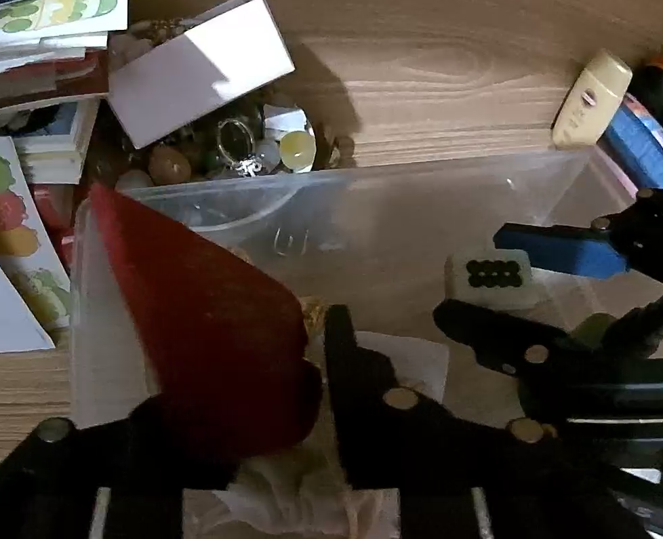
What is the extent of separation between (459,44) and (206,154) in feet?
0.64

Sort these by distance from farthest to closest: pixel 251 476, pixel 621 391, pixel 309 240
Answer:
1. pixel 309 240
2. pixel 251 476
3. pixel 621 391

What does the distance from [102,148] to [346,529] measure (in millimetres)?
164

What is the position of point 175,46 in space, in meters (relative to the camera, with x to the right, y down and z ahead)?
(-0.056, -0.080, 0.128)

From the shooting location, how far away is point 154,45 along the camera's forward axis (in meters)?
0.13

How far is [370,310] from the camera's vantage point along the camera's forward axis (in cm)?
20.9

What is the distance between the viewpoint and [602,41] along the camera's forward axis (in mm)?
275

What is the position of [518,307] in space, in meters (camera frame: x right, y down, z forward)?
(0.070, 0.016, 0.145)

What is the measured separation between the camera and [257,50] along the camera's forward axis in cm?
13.8

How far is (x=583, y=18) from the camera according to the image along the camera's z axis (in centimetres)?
25.0

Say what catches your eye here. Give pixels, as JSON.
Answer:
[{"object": "clear plastic bin", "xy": [428, 209]}]

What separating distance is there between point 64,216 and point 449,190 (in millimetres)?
163

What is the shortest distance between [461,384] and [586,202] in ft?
0.42

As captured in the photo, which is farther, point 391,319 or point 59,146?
point 391,319

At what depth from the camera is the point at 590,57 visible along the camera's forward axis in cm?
28.9

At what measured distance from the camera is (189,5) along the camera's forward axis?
171mm

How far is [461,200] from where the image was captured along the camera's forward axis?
0.20 meters

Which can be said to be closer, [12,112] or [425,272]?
[12,112]
